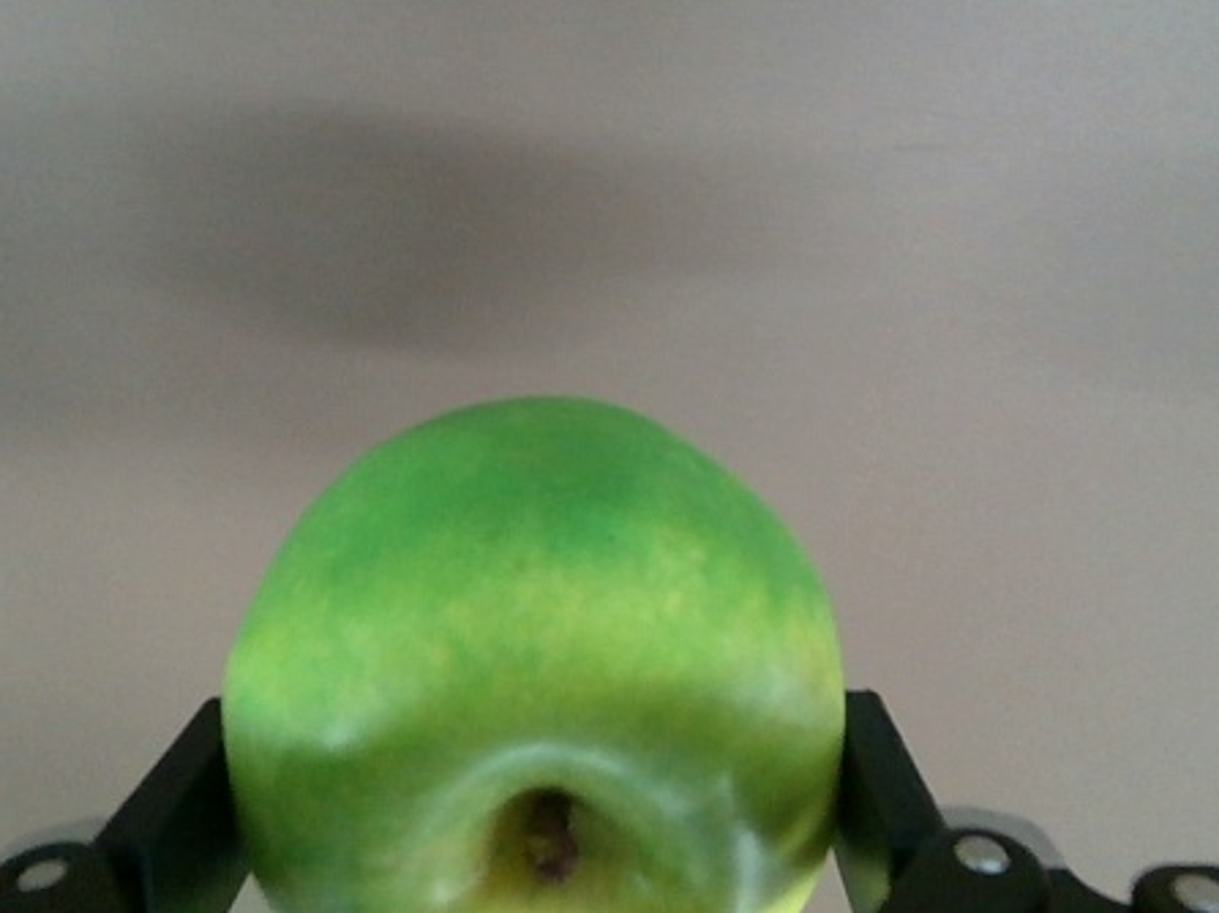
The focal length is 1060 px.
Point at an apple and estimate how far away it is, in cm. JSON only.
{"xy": [533, 699], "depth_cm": 11.2}
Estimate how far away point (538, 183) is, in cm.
33.1
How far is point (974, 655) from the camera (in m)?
0.420
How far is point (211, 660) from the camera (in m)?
0.453
